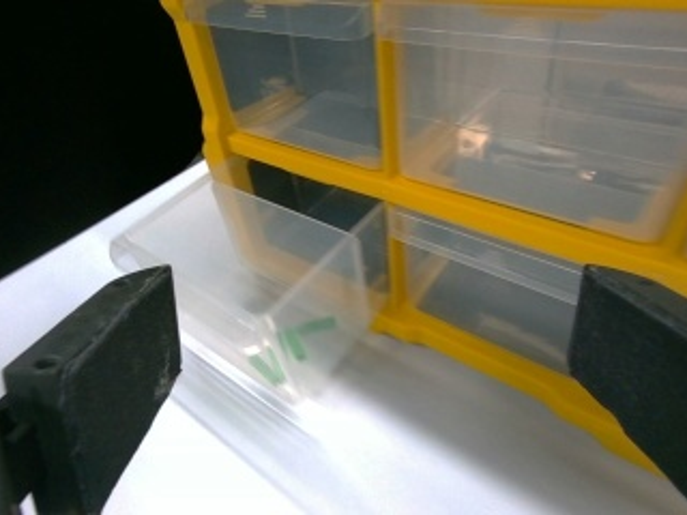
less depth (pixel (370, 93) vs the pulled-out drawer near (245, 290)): Pixel (370, 93)
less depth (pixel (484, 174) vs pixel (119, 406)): Pixel (119, 406)
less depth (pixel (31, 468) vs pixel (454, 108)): Pixel (31, 468)
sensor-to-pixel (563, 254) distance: 189 mm
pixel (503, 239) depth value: 207 mm
